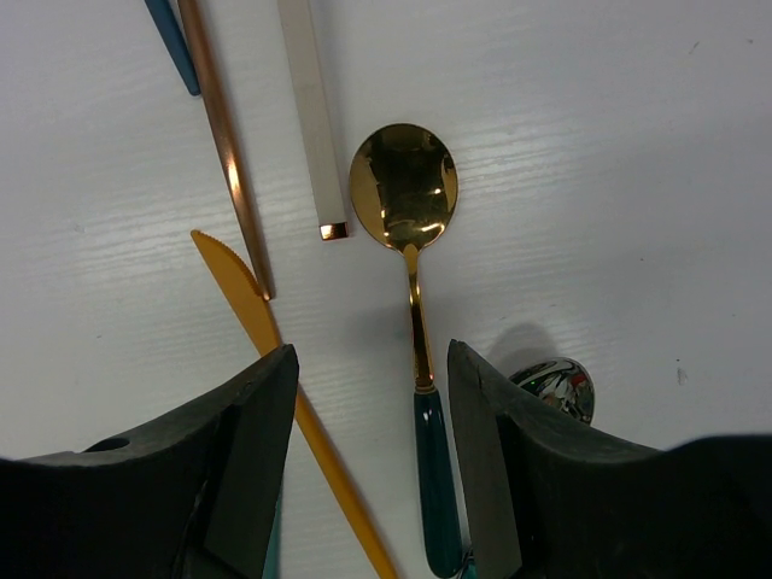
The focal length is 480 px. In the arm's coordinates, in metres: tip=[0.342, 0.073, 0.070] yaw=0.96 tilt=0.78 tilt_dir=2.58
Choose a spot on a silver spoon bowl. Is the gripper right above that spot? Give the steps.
Silver spoon bowl: at (555, 389)
Spot straight below the gripper: (381, 329)
Error right in the image ~ 0.062 m
Error up in the image ~ -0.017 m
Image right, in the arm's axes = (cos(yaw), sin(yaw)) = (cos(0.96), sin(0.96)) = (0.574, 0.819)
Image up, in the arm's axes = (-sin(yaw), cos(yaw)) = (-0.819, 0.574)
Move = error right * image right + error up * image up = 0.062 * (0.574, 0.819) + (-0.017) * (-0.819, 0.574) = (0.050, 0.041) m
New position = tip + move = (0.342, 0.073) + (0.050, 0.041) = (0.392, 0.114) m
Length of the move = sqrt(0.050**2 + 0.041**2) = 0.065 m
Lined up (within 0.02 m)? 0.065 >= 0.02, so no
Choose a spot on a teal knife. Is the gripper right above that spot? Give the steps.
Teal knife: at (173, 41)
Spot straight below the gripper: (381, 329)
Error right in the image ~ -0.076 m
Error up in the image ~ 0.110 m
Image right, in the arm's axes = (cos(yaw), sin(yaw)) = (cos(0.96), sin(0.96)) = (0.574, 0.819)
Image up, in the arm's axes = (-sin(yaw), cos(yaw)) = (-0.819, 0.574)
Move = error right * image right + error up * image up = -0.076 * (0.574, 0.819) + 0.110 * (-0.819, 0.574) = (-0.134, 0.001) m
New position = tip + move = (0.342, 0.073) + (-0.134, 0.001) = (0.208, 0.074) m
Length of the move = sqrt((-0.134)**2 + 0.001**2) = 0.134 m
Lined up (within 0.02 m)? 0.134 >= 0.02, so no
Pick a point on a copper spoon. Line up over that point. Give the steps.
Copper spoon: at (227, 158)
Spot straight below the gripper: (381, 329)
Error right in the image ~ -0.058 m
Error up in the image ~ 0.068 m
Image right, in the arm's axes = (cos(yaw), sin(yaw)) = (cos(0.96), sin(0.96)) = (0.574, 0.819)
Image up, in the arm's axes = (-sin(yaw), cos(yaw)) = (-0.819, 0.574)
Move = error right * image right + error up * image up = -0.058 * (0.574, 0.819) + 0.068 * (-0.819, 0.574) = (-0.089, -0.008) m
New position = tip + move = (0.342, 0.073) + (-0.089, -0.008) = (0.253, 0.065) m
Length of the move = sqrt((-0.089)**2 + (-0.008)**2) = 0.089 m
Lined up before the move (within 0.02 m)? 0.089 >= 0.02, so no
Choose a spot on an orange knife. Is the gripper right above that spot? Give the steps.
Orange knife: at (259, 314)
Spot straight below the gripper: (381, 329)
Error right in the image ~ -0.050 m
Error up in the image ~ 0.007 m
Image right, in the arm's axes = (cos(yaw), sin(yaw)) = (cos(0.96), sin(0.96)) = (0.574, 0.819)
Image up, in the arm's axes = (-sin(yaw), cos(yaw)) = (-0.819, 0.574)
Move = error right * image right + error up * image up = -0.050 * (0.574, 0.819) + 0.007 * (-0.819, 0.574) = (-0.034, -0.037) m
New position = tip + move = (0.342, 0.073) + (-0.034, -0.037) = (0.308, 0.036) m
Length of the move = sqrt((-0.034)**2 + (-0.037)**2) = 0.050 m
Lined up (within 0.02 m)? 0.050 >= 0.02, so no
